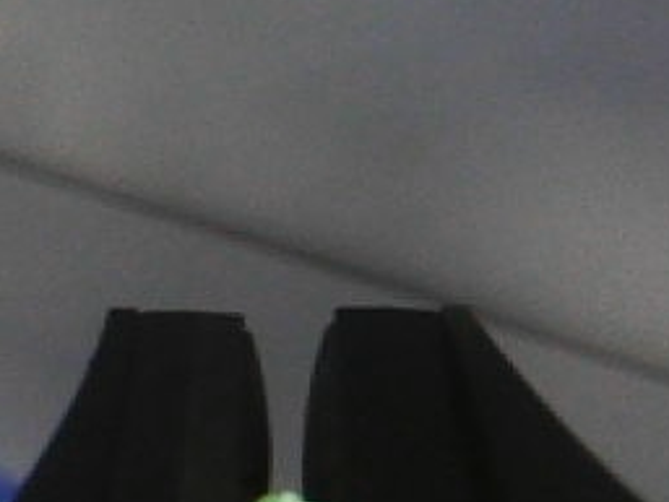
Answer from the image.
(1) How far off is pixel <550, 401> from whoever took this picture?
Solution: approx. 446 mm
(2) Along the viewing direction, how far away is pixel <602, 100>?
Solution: approx. 429 mm
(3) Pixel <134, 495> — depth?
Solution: approx. 90 mm
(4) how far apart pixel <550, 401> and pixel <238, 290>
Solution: approx. 135 mm
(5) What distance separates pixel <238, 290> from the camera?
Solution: approx. 517 mm
